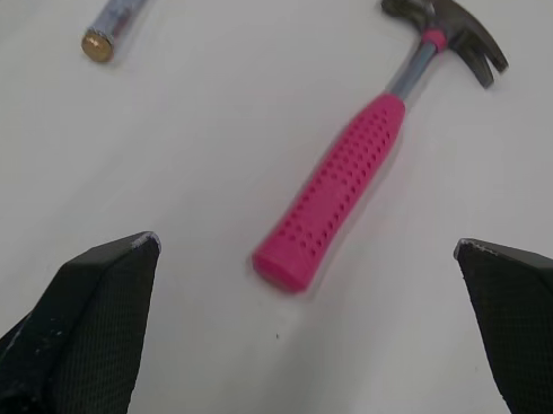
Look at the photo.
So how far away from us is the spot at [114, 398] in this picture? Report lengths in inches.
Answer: The photo places the spot at [114, 398] at a depth of 2.9 in.
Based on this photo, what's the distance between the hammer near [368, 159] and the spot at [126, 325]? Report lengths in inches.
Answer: Measured in 3D, the distance from the hammer near [368, 159] to the spot at [126, 325] is 5.2 in.
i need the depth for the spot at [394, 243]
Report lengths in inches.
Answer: The spot at [394, 243] lies at roughly 7.1 in from the camera.
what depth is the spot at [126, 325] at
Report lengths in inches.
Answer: The spot at [126, 325] has a depth from the camera of 3.2 in.
